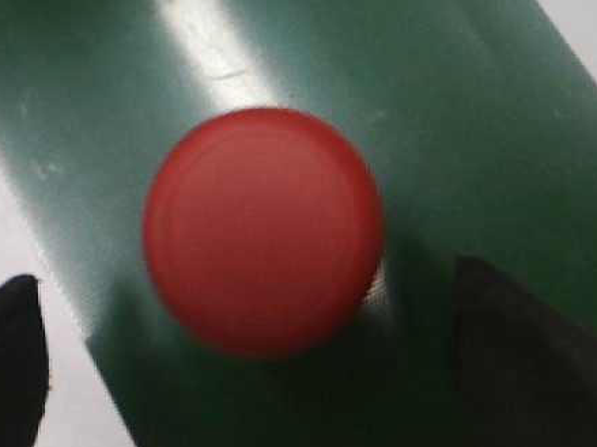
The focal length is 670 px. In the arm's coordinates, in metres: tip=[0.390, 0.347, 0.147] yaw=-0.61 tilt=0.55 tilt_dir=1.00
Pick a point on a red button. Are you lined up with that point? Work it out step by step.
Red button: pixel (264, 220)
Where the gripper would land: (257, 320)
Error right in the picture: about 0.002 m
Error up in the picture: about 0.017 m
Picture right, in the arm's axes = (cos(yaw), sin(yaw)) = (cos(-0.61), sin(-0.61)) = (0.820, -0.573)
Picture up, in the arm's axes = (-sin(yaw), cos(yaw)) = (0.573, 0.820)
Move = error right * picture right + error up * picture up = 0.002 * (0.820, -0.573) + 0.017 * (0.573, 0.820) = (0.011, 0.013) m
Goal = tip + move = (0.390, 0.347) + (0.011, 0.013) = (0.401, 0.360) m
Length of the move = sqrt(0.011^2 + 0.013^2) = 0.017 m
Lined up (within 0.02 m)? 0.017 < 0.02, so yes
